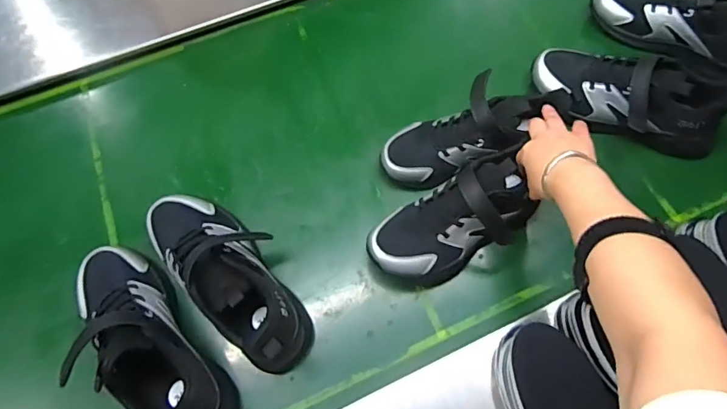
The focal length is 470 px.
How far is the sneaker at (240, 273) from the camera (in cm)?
52.8
